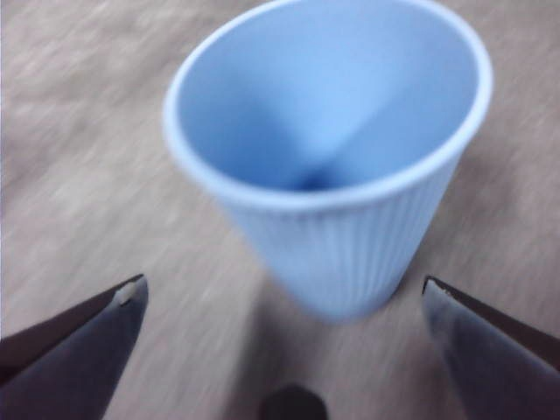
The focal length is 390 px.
point x=178, y=360 z-depth - 17.7 cm.
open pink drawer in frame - No.
point x=378, y=332 observed depth - 16.9 cm.
cup (x, y) - x=332, y=175
